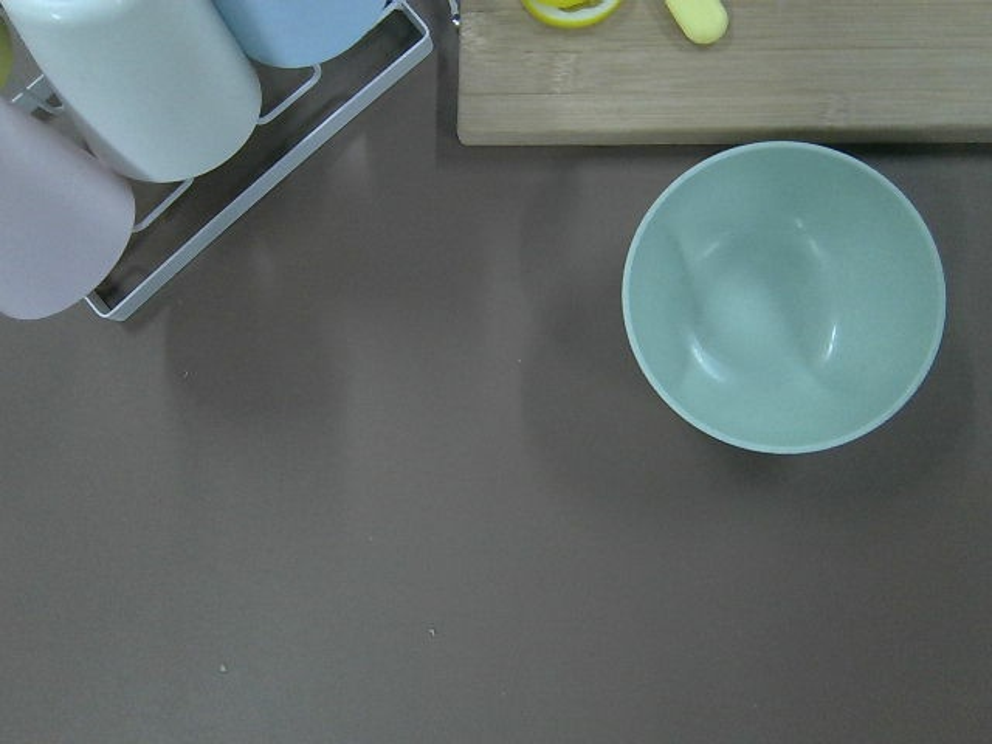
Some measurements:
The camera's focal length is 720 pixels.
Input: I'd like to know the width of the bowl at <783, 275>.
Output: around 13.6 centimetres
